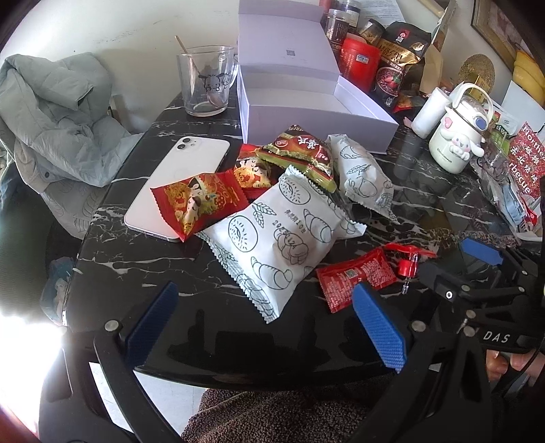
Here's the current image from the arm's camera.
farther-by the spot at (170, 259) vs the spot at (335, 335):
23 millimetres
the spot at (191, 270) distance to camera:
156 millimetres
point-to-point distance the spot at (199, 381)–the spot at (191, 270):
88 millimetres
farthest of the spot at (95, 293) and the spot at (406, 294):
the spot at (406, 294)
nearer of the spot at (123, 281) and the spot at (199, 381):
the spot at (199, 381)
dist the spot at (123, 281) to the spot at (170, 259):
48 millimetres
